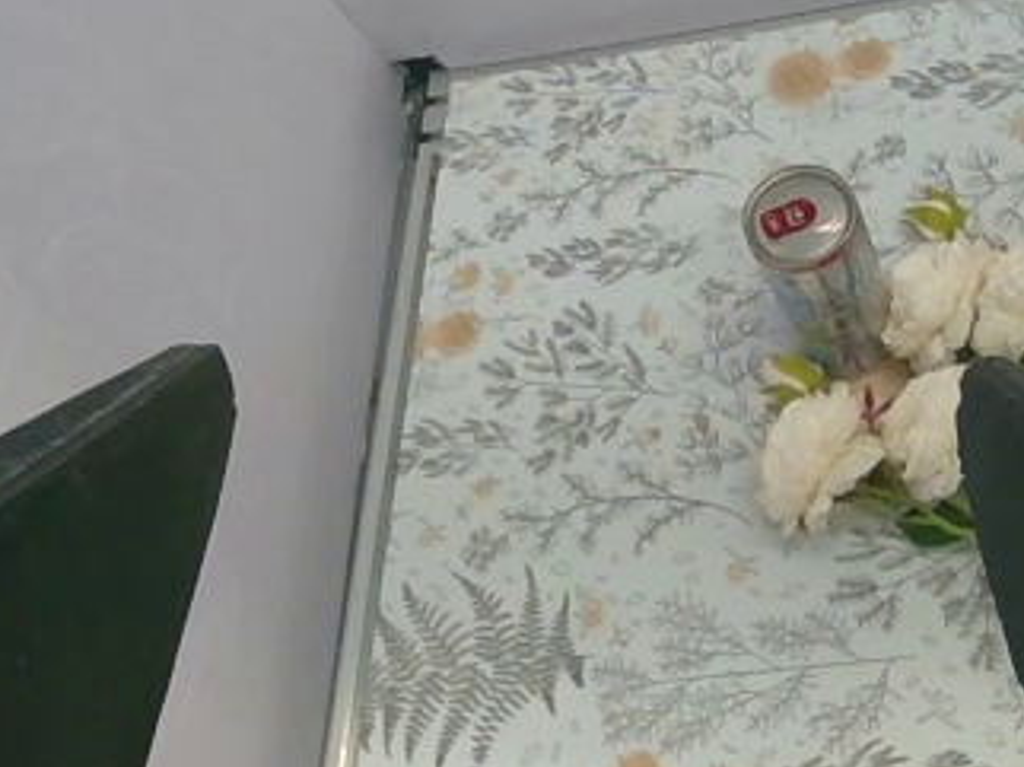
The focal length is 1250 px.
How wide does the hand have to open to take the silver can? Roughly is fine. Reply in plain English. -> About 5 centimeters across.
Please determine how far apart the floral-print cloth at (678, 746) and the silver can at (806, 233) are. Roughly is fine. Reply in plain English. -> About 25 centimeters, straight-line.
